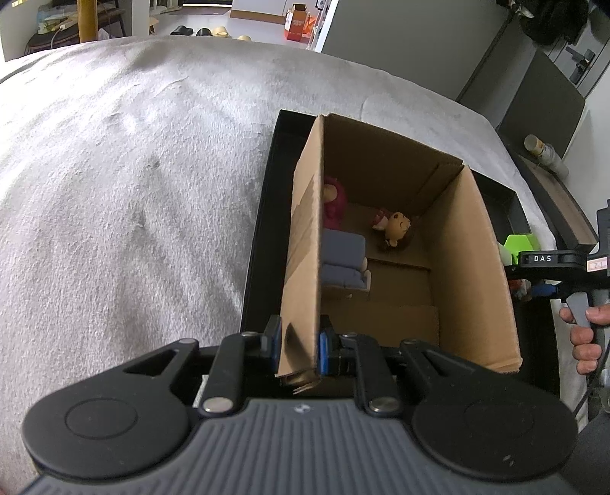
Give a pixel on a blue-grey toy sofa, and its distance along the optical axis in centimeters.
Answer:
(343, 263), 20.3 centimeters

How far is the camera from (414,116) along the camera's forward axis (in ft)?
1.613

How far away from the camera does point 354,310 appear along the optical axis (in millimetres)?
220

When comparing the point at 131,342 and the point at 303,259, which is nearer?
the point at 303,259

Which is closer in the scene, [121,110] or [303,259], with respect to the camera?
[303,259]

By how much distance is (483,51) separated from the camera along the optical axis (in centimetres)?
106.5

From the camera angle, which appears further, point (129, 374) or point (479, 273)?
point (479, 273)

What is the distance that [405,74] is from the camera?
1339mm

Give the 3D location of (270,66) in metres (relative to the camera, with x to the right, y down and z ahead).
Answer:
(-0.059, -0.368, 0.464)

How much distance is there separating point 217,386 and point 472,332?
204 mm

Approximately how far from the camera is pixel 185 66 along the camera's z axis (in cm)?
41.8

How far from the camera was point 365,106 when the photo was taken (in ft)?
1.505

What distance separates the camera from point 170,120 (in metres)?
0.317

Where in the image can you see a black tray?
(263, 229)

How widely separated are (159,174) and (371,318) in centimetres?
24.9

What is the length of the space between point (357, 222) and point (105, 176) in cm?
27.4

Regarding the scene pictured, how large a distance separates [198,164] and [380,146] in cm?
18.7

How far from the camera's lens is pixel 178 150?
287mm

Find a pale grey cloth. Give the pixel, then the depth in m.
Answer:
(114,171), 0.253 m

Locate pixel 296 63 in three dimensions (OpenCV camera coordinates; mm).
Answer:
(-10, -400, 496)
